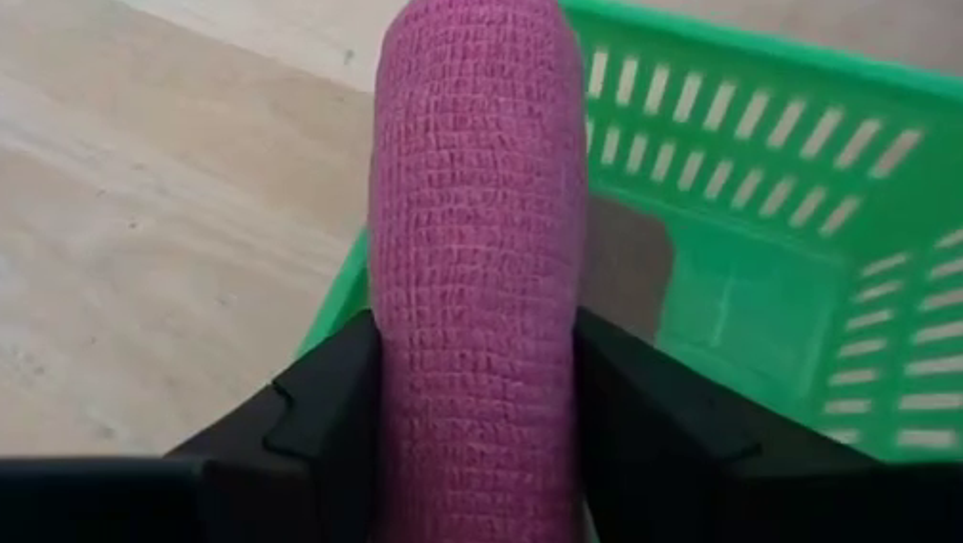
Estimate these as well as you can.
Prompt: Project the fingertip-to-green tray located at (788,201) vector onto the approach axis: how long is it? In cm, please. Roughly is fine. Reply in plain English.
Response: It's 5 centimeters.

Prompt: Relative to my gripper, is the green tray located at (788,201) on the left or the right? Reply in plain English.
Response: Should be right.

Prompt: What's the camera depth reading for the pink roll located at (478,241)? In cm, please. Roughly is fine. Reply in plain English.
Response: Approximately 9 centimeters.

